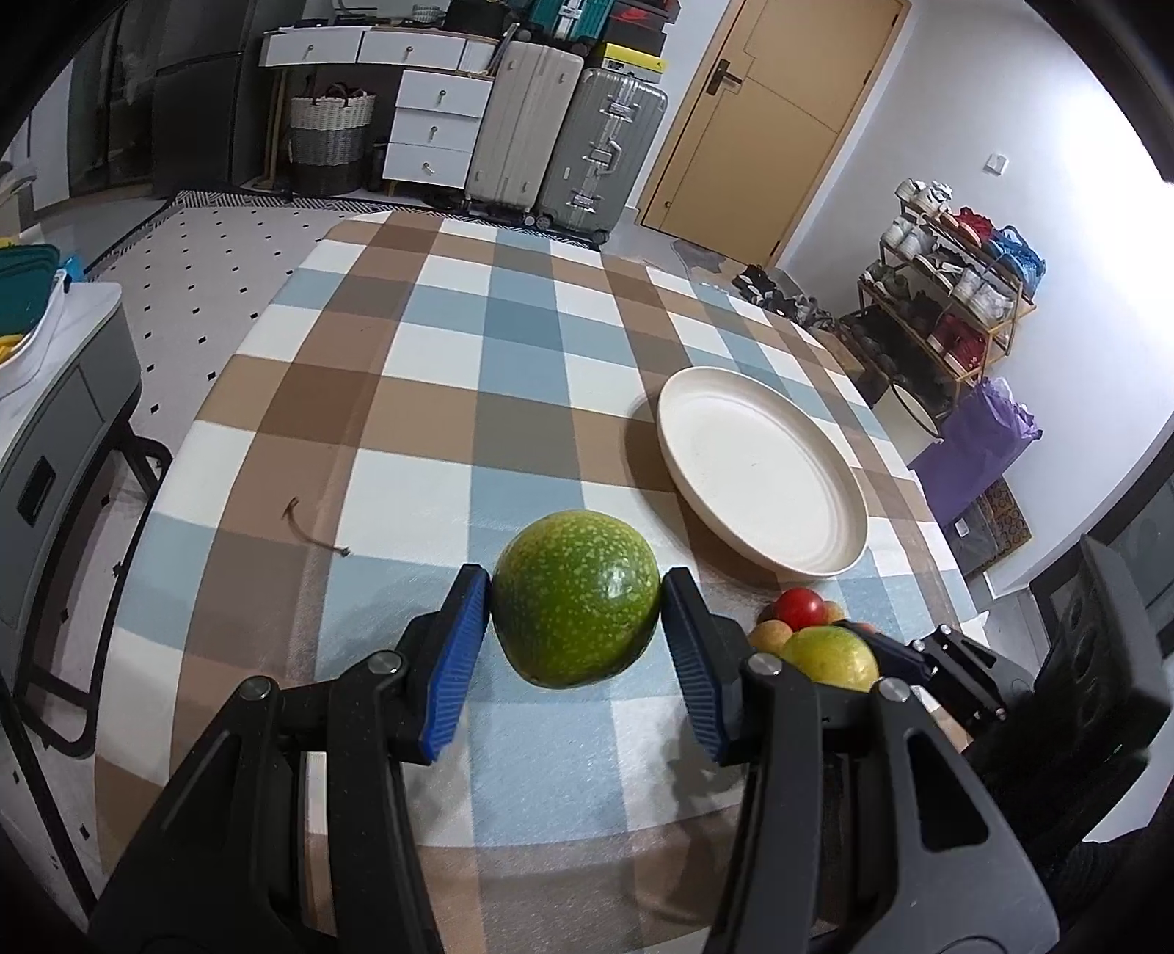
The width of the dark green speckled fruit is 4.3 cm.
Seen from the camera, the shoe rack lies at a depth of 109.8 cm.
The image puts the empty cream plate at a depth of 33.2 cm.
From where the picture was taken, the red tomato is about 22.7 cm away.
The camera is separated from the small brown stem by 18.6 cm.
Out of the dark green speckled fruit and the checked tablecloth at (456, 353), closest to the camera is the dark green speckled fruit.
